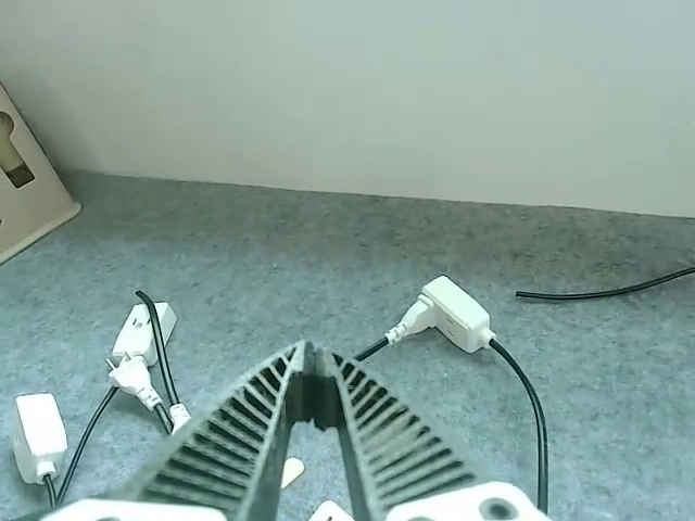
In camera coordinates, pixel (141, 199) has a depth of 55.3 cm.
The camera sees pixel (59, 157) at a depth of 68.6 cm.
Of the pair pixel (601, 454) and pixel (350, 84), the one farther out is pixel (350, 84).
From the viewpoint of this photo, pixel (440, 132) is 46.7 cm away.
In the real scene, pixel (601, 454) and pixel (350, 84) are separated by 36.4 cm, point to point.
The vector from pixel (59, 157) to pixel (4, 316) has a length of 32.0 cm.
